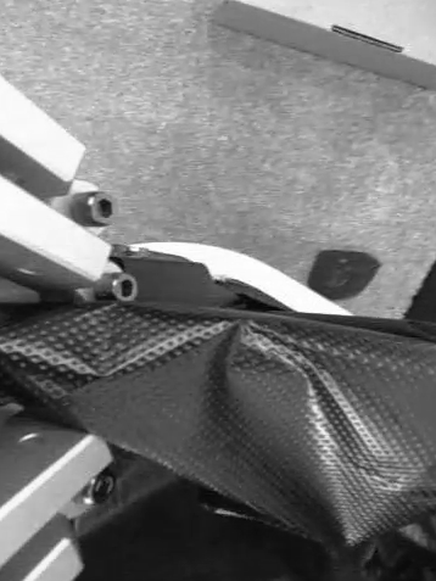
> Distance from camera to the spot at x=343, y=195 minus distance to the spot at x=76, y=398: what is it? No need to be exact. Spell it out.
thirty-four centimetres
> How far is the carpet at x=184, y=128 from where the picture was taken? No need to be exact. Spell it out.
thirty-seven centimetres
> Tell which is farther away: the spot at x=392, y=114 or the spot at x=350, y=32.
the spot at x=392, y=114
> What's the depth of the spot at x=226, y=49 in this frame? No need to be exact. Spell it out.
thirty-five centimetres
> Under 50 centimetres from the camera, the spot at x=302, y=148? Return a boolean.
true
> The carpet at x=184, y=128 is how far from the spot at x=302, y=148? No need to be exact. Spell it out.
nine centimetres
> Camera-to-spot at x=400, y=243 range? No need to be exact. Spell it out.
forty-five centimetres
